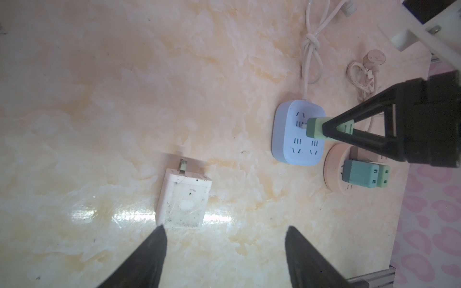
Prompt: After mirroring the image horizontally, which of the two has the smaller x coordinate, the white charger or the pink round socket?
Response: the pink round socket

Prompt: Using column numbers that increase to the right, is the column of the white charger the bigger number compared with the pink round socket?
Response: no

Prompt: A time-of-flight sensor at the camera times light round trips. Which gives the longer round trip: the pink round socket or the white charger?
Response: the pink round socket

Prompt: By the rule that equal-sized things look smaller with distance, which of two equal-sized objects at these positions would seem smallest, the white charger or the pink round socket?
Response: the pink round socket

